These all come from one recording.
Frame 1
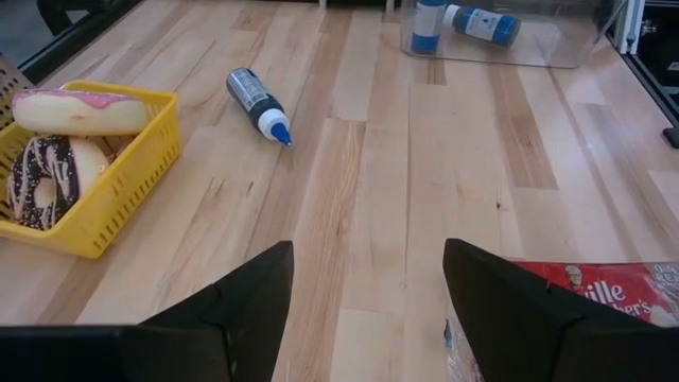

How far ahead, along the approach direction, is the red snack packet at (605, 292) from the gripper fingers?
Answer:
It's 3.7 inches.
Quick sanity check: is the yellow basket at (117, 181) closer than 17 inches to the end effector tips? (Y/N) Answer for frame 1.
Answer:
Y
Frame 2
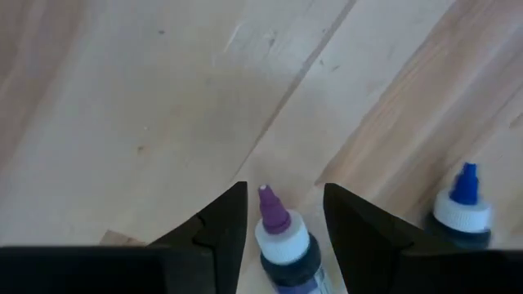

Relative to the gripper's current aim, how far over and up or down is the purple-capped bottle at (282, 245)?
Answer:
Shift 0.0 inches left and 1.5 inches down.
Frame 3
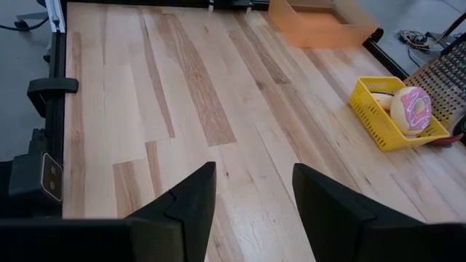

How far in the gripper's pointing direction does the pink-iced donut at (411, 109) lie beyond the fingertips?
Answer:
I'd say 11.1 inches.
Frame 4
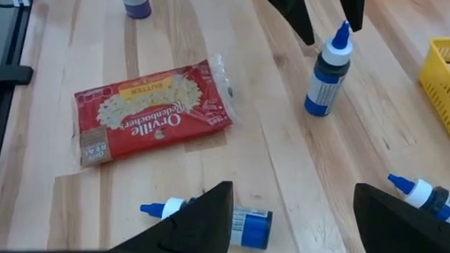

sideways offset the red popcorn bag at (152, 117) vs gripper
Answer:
My estimate is 5.5 inches left.
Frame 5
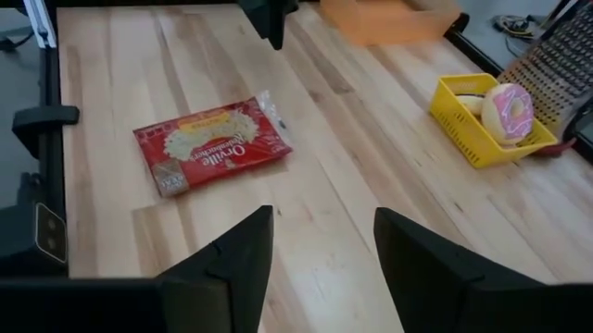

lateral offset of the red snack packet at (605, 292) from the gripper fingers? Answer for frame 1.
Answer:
Roughly 6.5 inches right.
